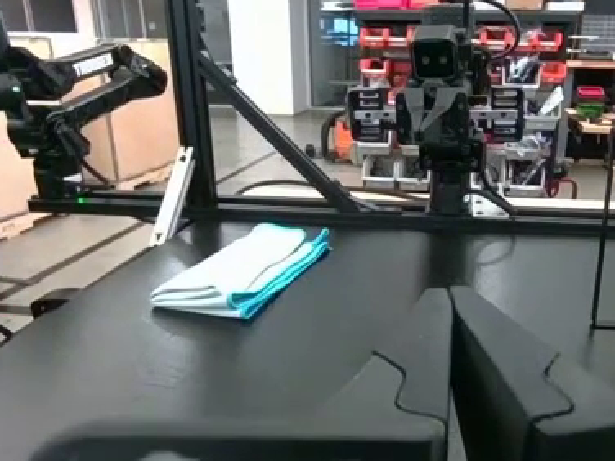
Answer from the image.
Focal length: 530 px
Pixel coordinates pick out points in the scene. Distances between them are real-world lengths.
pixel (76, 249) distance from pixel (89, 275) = 401 mm
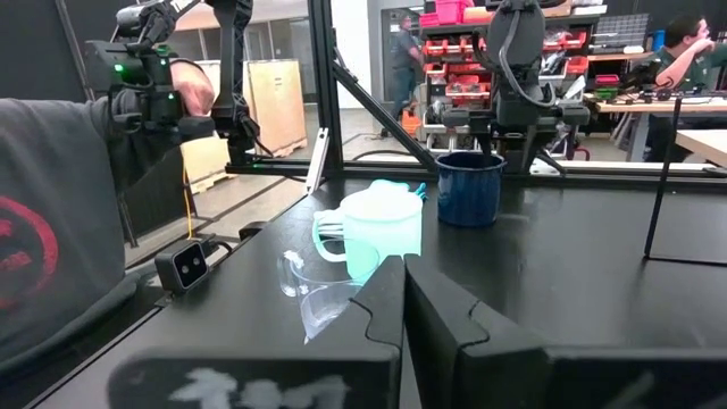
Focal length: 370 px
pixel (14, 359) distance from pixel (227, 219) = 2478 mm
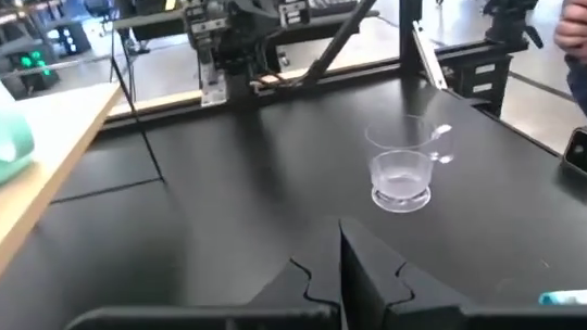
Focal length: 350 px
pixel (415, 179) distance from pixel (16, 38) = 4814 mm
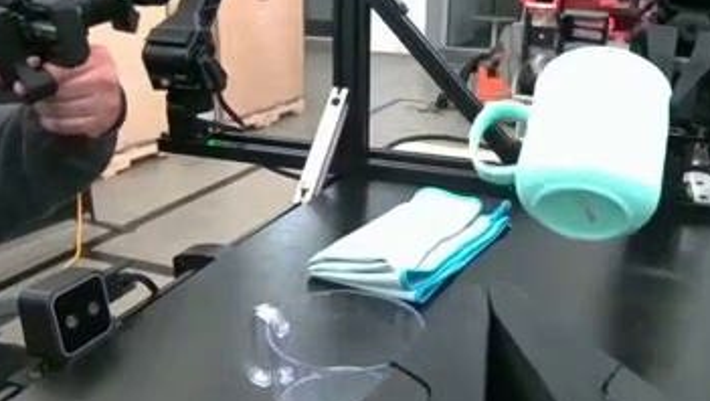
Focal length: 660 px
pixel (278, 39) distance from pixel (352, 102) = 3034 mm
